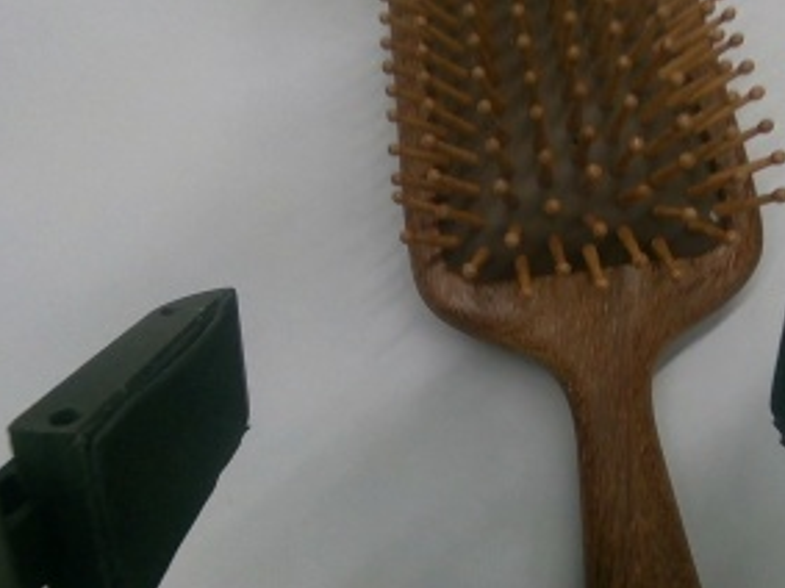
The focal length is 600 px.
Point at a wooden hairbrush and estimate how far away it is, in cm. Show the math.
Pixel: (578, 201)
Edge pixels: (419, 286), (756, 259)
Span in pixels = √((756 − 419)² + (286 − 259)²) = 338 px
Real span ≈ 7.8 cm
Distance from the camera = focal length × real span ÷ span in pixels = 600 × 7.8 ÷ 338 = 13.8 cm
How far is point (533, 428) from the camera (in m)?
0.141
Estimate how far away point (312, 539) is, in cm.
13.9
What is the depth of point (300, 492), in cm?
14.3
